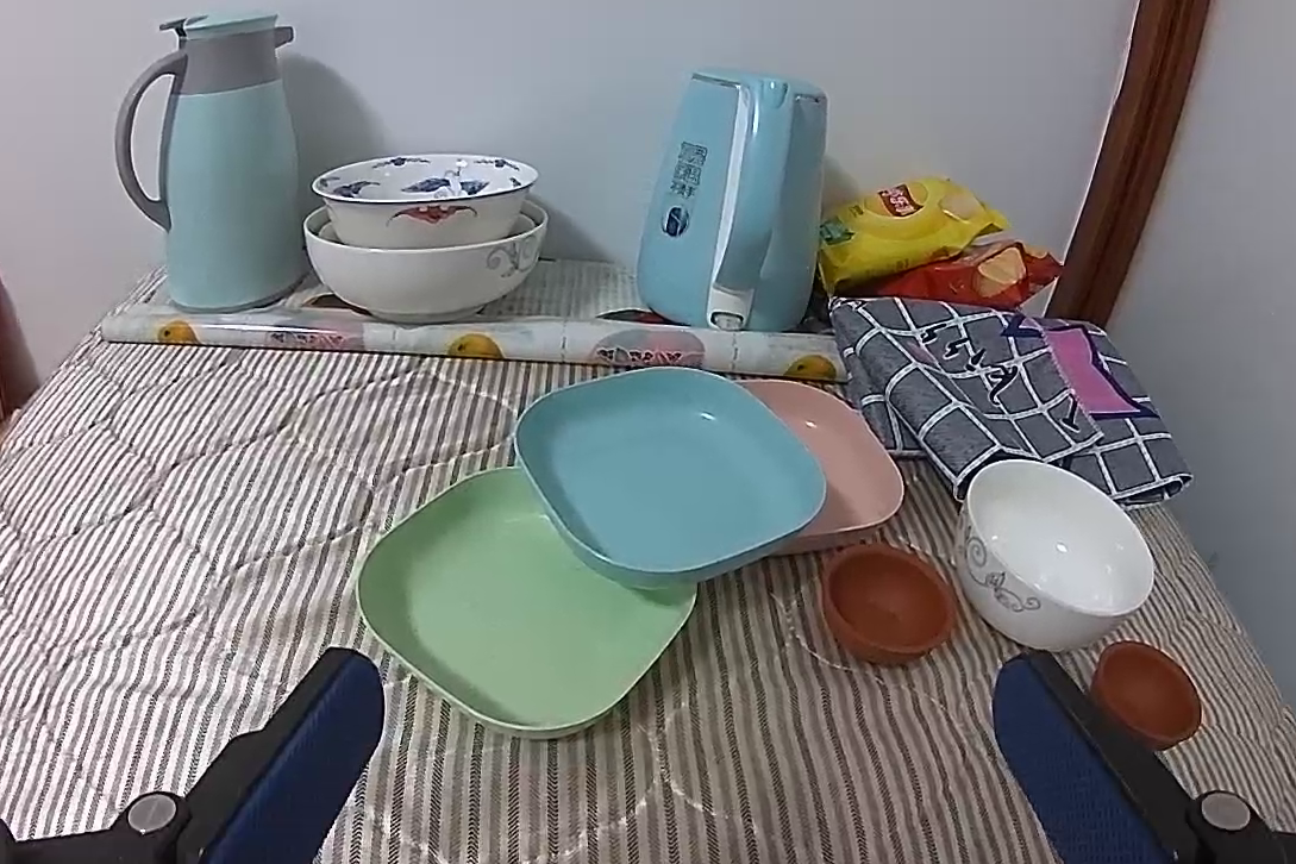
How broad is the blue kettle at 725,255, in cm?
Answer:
approx. 13.0 centimetres
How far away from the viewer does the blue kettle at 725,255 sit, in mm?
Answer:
approx. 494 millimetres
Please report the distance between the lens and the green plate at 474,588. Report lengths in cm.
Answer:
approx. 34.8 centimetres
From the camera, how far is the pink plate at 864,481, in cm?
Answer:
approx. 44.4 centimetres
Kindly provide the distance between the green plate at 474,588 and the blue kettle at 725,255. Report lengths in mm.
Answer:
approx. 282 millimetres
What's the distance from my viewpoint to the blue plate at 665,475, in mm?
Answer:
approx. 389 millimetres
